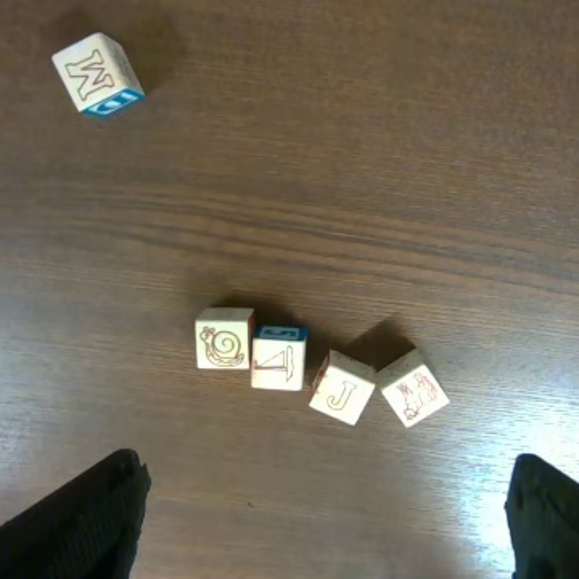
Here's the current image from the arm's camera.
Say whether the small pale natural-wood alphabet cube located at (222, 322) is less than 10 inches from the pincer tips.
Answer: yes
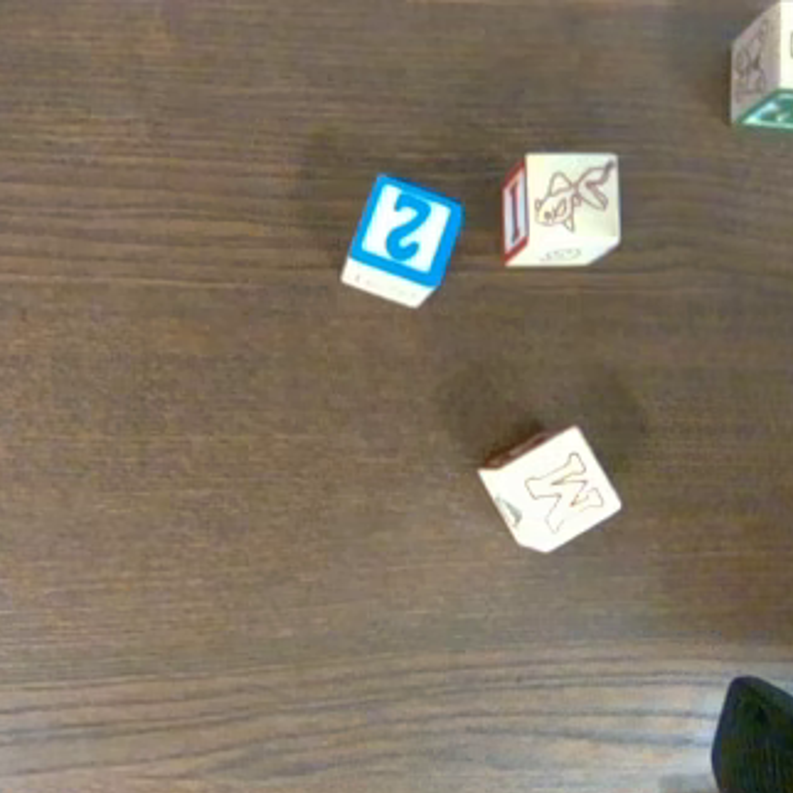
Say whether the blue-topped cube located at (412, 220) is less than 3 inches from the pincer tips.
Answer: no
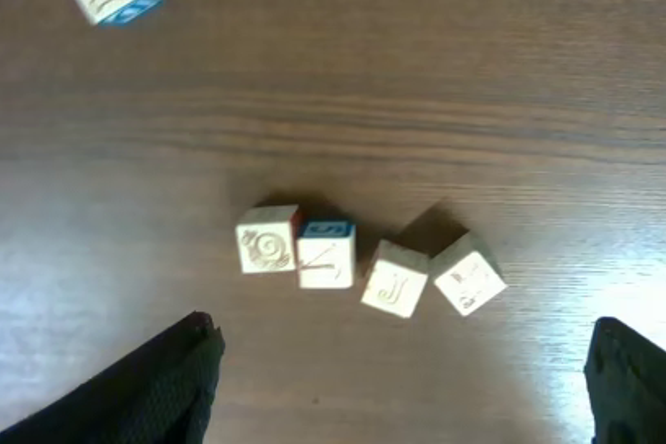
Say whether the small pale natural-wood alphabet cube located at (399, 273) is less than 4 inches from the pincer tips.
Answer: no
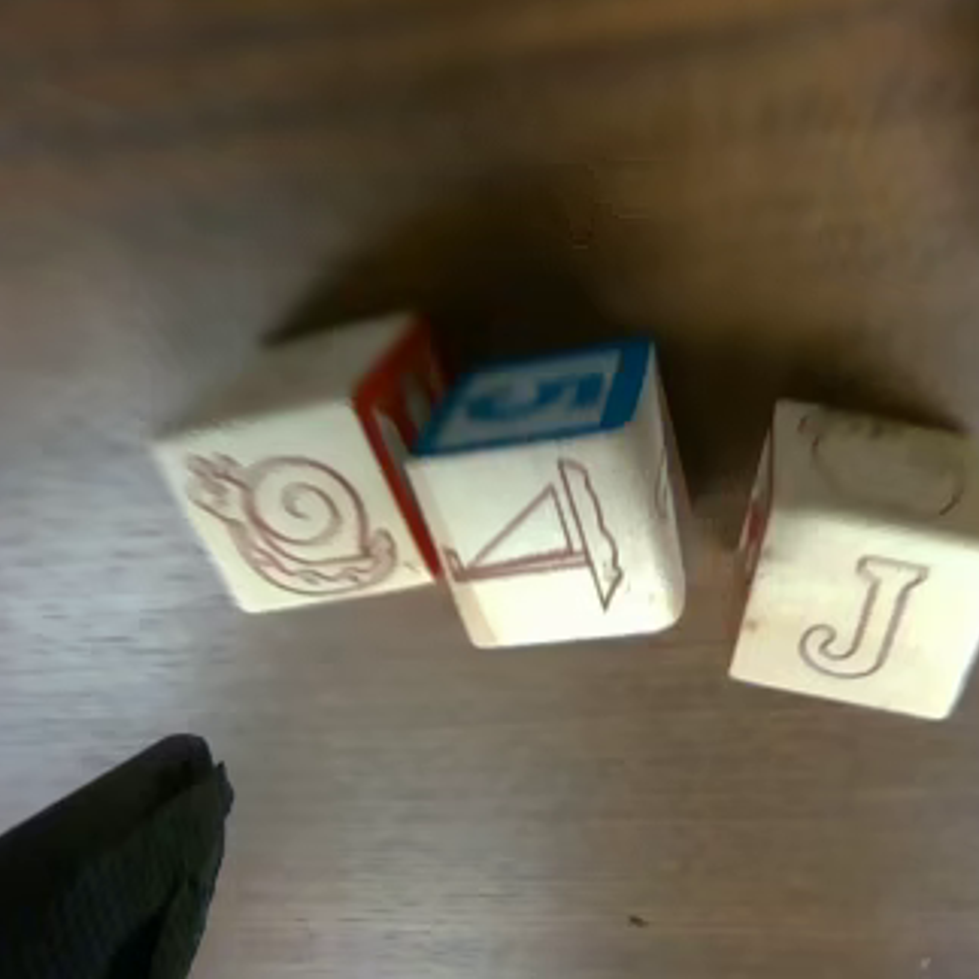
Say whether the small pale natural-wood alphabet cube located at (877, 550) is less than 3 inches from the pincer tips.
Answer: yes
